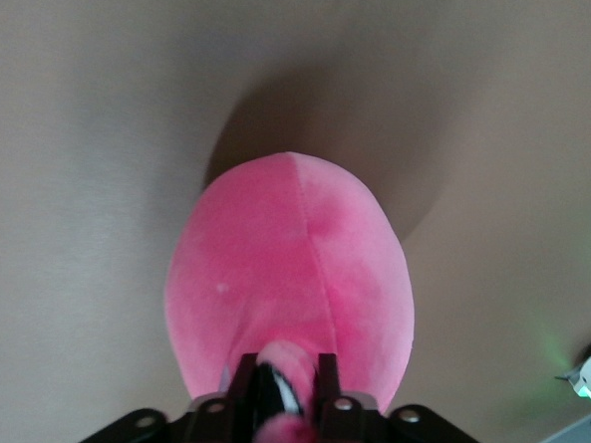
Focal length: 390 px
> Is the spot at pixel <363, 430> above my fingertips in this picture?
no
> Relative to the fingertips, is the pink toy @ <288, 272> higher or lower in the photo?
higher
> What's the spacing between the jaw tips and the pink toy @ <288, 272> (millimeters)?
44
